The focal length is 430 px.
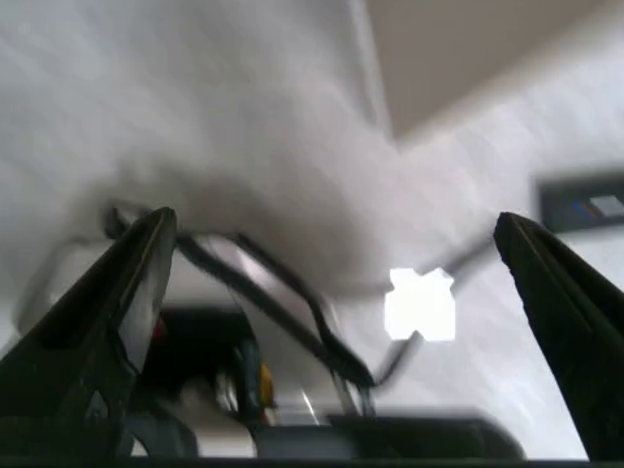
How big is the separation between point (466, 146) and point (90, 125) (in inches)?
27.47

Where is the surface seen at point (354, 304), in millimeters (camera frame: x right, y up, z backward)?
(81, -136, -817)

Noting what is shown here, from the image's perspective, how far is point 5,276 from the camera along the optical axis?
84.4cm

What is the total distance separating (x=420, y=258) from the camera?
2.620 feet

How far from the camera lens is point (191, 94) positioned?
77.0cm

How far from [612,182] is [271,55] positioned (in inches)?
25.47

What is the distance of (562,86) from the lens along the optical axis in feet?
2.421

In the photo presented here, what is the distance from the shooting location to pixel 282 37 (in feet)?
2.437

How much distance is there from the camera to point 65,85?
791 millimetres

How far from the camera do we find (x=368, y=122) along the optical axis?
757 millimetres

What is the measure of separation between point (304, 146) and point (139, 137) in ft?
1.021

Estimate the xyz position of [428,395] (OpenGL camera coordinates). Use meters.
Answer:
(0.230, -0.321, -0.841)

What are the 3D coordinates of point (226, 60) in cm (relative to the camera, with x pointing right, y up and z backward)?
(-15.3, 31.2, -75.7)

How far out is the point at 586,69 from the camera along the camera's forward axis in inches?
28.78

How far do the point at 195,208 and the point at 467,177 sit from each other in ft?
1.648

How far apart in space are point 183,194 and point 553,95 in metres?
0.684

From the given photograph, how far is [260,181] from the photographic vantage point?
0.775 meters

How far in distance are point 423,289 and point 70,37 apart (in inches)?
32.07
